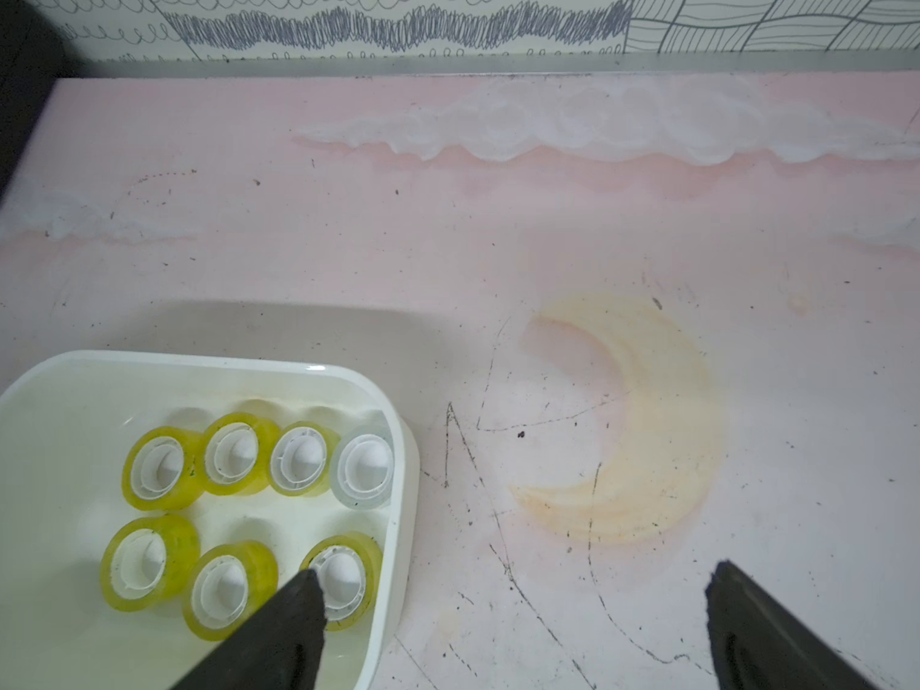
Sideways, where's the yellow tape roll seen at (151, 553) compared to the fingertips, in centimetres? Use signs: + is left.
23.6

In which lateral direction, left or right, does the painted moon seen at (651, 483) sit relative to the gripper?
right

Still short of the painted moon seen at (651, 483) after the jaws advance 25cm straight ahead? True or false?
False

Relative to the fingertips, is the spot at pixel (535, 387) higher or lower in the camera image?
Higher

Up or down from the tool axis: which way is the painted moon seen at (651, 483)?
down

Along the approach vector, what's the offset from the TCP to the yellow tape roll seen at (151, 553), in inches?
4.7

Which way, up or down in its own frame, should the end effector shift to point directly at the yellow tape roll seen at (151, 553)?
down

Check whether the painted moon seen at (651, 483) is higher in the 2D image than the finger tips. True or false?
True

